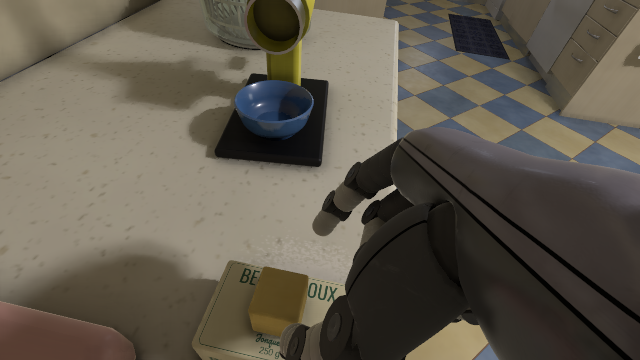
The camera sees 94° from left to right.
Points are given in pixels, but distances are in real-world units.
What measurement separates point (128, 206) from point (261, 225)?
0.138 m

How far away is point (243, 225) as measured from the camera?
30.1 centimetres

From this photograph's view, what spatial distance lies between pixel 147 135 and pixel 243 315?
29.1 centimetres

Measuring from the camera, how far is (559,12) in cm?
245.5

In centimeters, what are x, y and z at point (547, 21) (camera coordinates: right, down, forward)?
(196.3, -136.8, 260.1)

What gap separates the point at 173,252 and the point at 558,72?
2.989 m

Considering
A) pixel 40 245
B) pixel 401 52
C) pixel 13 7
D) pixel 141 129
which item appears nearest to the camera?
pixel 40 245

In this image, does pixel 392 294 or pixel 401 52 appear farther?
pixel 401 52

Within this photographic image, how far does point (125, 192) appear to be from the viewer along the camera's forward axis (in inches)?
12.57

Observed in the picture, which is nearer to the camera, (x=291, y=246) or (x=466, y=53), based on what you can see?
(x=291, y=246)

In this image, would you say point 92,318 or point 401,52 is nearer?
point 92,318

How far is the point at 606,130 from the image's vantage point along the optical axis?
2.133 metres

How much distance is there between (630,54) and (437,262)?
9.007 ft

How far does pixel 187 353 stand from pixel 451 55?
3.245 meters

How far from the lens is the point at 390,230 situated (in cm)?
8.1

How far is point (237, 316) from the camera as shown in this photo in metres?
0.200

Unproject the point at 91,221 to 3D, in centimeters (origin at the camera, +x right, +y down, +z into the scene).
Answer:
(-22.1, 4.0, 29.2)

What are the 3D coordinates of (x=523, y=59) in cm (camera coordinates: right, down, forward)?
(197.5, -116.9, 292.4)

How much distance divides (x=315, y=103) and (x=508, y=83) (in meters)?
2.726

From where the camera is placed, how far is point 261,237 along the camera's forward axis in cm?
29.3

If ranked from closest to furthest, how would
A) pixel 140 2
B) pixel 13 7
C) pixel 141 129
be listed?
1. pixel 141 129
2. pixel 13 7
3. pixel 140 2

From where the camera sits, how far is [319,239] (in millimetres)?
296

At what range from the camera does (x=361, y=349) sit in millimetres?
85
